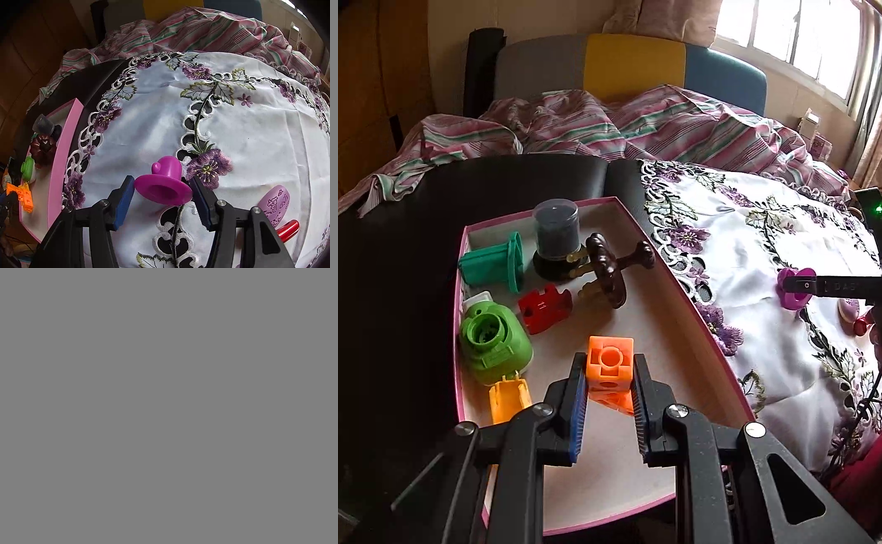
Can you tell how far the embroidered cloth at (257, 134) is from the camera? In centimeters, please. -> 15.1
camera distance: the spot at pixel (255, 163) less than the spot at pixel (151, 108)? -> Yes
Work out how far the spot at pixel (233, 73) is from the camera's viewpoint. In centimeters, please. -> 21.4
